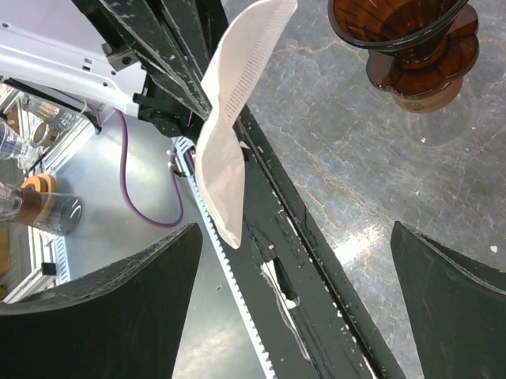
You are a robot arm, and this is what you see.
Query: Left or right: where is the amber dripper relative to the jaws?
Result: right
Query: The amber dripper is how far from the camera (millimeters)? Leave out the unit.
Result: 281
